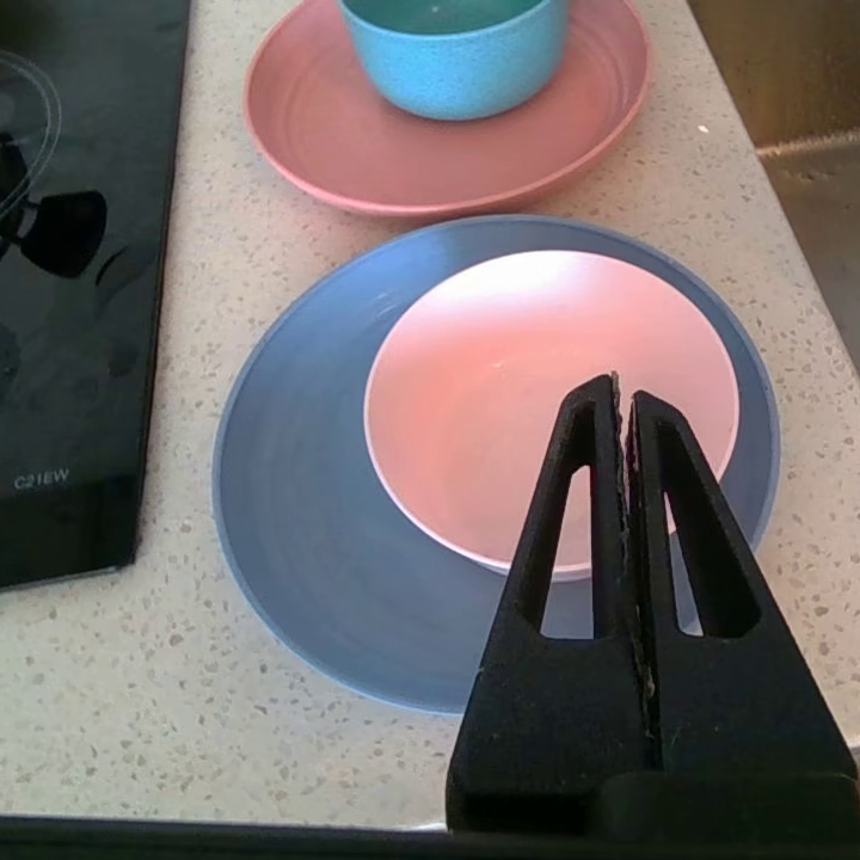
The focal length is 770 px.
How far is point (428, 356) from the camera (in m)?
0.28
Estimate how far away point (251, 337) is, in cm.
32.9
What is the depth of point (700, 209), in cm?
35.3
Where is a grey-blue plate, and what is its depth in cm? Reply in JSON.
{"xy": [375, 601], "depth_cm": 26.1}
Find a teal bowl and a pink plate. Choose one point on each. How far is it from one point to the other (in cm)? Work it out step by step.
Teal bowl: pixel (460, 57), depth ~ 33.7 cm
Pink plate: pixel (545, 318), depth ~ 28.4 cm
Difference across the image ~ 13.0 cm
Depth difference = 33.7 - 28.4 = 5.3 cm
Total distance = sqrt(difference across the image**2 + depth difference**2) = sqrt(13.0**2 + 5.3**2) = 14.0 cm
